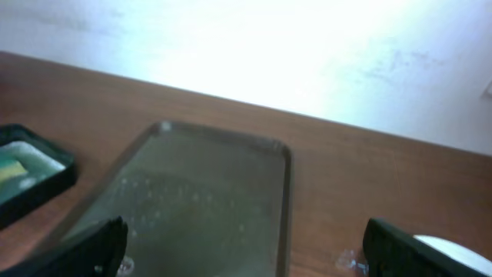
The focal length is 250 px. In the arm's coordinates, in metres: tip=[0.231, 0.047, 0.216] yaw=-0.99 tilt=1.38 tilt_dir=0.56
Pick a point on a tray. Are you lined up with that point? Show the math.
Tray: pixel (199, 201)
Going straight down, the gripper lands: below the picture
Offset right in the picture ≈ -0.051 m
Offset up in the picture ≈ 0.202 m
Picture right, in the arm's axes = (cos(yaw), sin(yaw)) = (cos(-0.99), sin(-0.99)) = (0.549, -0.836)
Picture up, in the arm's axes = (-sin(yaw), cos(yaw)) = (0.836, 0.549)
Move = offset right × picture right + offset up × picture up = -0.051 × (0.549, -0.836) + 0.202 × (0.836, 0.549) = (0.141, 0.154) m
Goal = tip + move = (0.231, 0.047) + (0.141, 0.154) = (0.372, 0.201) m
Distance to move = √(0.141² + 0.154²) = 0.209 m
Lined up (within 0.02 m)? 0.209 ≥ 0.02, so no
